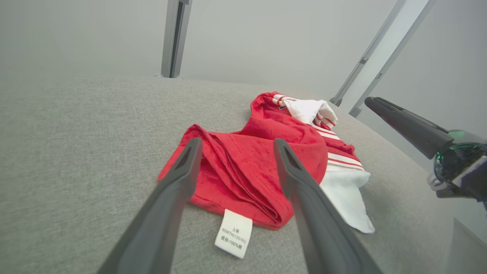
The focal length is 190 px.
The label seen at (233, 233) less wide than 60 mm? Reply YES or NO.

YES

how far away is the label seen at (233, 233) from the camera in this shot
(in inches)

I'd say 5.7 in.

